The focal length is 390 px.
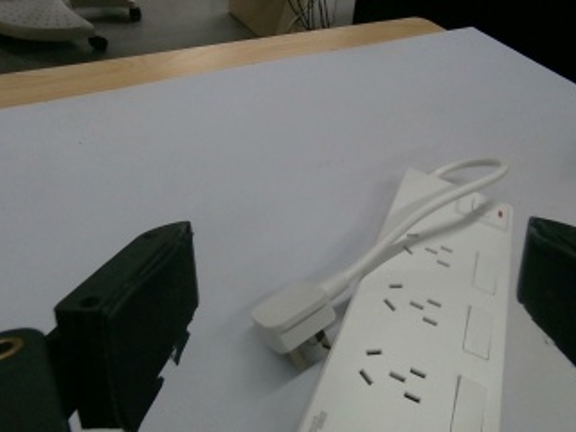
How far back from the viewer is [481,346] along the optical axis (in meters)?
0.20

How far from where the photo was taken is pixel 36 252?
0.801 feet

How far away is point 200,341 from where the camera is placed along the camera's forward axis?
0.703 ft

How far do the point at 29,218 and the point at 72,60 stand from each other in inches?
62.73

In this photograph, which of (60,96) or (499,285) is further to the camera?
(60,96)

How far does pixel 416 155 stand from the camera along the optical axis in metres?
0.35

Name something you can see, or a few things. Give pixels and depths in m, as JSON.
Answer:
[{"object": "power strip", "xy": [422, 359], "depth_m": 0.191}]

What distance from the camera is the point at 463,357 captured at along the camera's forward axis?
194 millimetres

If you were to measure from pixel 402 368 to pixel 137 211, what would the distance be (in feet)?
0.64

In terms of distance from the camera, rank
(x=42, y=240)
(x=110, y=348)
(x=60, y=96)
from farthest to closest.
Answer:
1. (x=60, y=96)
2. (x=42, y=240)
3. (x=110, y=348)

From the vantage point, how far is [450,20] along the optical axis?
3.236 feet

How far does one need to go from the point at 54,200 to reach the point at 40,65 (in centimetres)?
156.5

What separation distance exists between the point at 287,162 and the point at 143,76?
204 mm

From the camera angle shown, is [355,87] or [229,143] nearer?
[229,143]

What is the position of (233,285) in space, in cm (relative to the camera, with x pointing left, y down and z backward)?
(3.3, 4.2, -24.0)

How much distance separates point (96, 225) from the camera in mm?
262

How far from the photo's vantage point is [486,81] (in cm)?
47.5

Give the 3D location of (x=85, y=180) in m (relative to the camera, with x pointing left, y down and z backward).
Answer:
(0.144, -0.025, -0.289)
